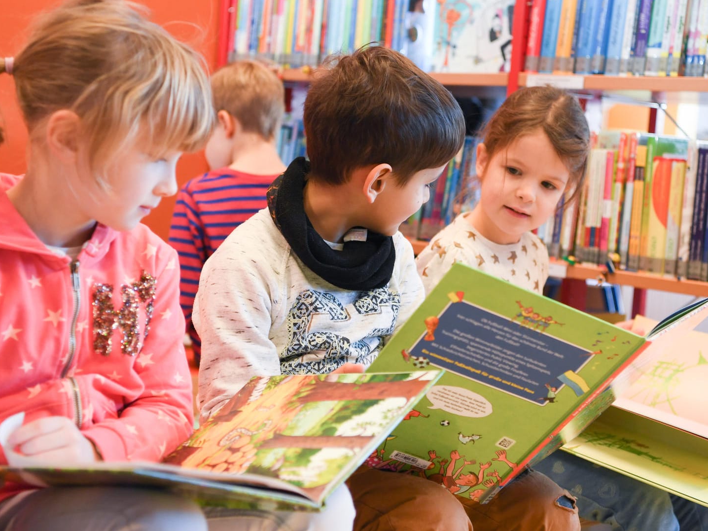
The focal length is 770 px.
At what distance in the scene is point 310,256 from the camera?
1005mm

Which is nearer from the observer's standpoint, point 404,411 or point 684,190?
point 404,411

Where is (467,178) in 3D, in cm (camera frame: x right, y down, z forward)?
(30, -23, 198)

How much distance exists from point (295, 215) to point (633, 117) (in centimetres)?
244

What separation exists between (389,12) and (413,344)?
59.9 inches

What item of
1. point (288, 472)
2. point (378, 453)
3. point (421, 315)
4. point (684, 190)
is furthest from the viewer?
point (684, 190)

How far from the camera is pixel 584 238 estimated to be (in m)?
1.81

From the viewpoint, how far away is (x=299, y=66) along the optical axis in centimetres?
230

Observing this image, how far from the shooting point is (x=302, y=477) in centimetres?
63

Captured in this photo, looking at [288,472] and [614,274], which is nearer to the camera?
[288,472]

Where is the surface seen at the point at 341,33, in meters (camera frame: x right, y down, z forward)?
(-0.04, -0.67, 2.21)

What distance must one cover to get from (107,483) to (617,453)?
782mm

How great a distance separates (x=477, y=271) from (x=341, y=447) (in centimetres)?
21

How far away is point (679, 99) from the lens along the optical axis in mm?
1830

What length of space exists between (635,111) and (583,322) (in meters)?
2.56

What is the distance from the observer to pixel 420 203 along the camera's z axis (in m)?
1.10

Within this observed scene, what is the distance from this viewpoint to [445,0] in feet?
6.48

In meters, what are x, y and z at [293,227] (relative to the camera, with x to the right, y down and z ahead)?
(-0.08, -0.05, 1.01)

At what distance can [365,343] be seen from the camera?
1084mm

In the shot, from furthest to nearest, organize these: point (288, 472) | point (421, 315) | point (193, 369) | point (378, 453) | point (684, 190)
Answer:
point (193, 369), point (684, 190), point (378, 453), point (421, 315), point (288, 472)

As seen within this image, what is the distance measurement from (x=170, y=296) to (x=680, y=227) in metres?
1.21

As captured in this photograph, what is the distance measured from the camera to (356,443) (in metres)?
0.65

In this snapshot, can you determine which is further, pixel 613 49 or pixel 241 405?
pixel 613 49
